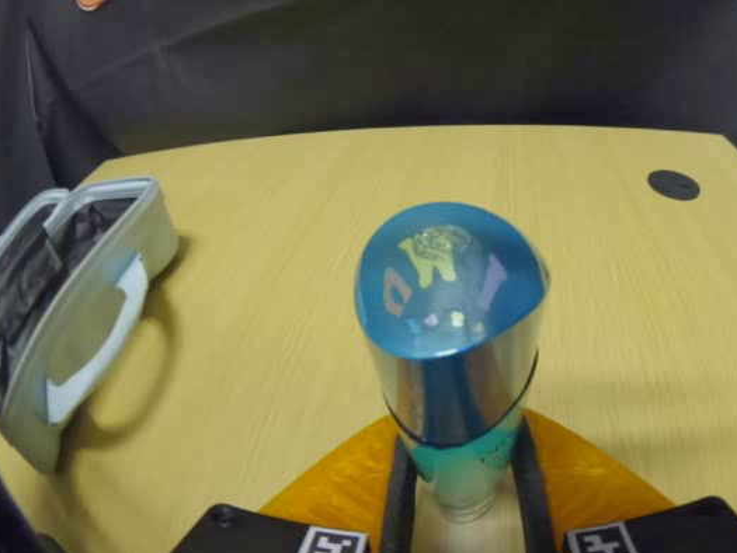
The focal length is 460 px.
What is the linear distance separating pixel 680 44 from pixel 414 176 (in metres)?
0.401

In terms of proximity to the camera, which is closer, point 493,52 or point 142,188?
point 142,188

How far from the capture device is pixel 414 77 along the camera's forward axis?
1.762 ft

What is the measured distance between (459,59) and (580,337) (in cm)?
43.4

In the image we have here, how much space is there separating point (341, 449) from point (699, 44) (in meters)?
0.629

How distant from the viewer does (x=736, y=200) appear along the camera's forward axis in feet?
1.034

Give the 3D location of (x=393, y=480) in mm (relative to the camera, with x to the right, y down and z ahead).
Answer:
(4, 59, 108)

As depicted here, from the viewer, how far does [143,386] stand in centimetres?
27.5

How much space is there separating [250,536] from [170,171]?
57.5 centimetres

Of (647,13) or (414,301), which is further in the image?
(647,13)

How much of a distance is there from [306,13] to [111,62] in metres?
0.375

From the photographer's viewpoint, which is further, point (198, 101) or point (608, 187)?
point (198, 101)

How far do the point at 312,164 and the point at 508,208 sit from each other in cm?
22.2

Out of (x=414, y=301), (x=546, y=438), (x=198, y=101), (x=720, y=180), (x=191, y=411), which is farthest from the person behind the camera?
(x=198, y=101)

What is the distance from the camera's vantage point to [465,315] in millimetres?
71

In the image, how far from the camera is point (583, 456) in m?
0.104

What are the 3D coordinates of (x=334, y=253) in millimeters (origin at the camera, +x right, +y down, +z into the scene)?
(-25, -20, 345)

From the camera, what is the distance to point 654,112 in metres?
0.485

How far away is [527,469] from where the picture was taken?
10.4 centimetres

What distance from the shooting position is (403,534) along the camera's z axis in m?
0.088

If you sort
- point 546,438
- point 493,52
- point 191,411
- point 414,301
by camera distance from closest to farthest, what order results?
1. point 414,301
2. point 546,438
3. point 191,411
4. point 493,52

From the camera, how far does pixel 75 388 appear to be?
234 mm

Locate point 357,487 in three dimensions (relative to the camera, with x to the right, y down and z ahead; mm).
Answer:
(-5, 60, 105)
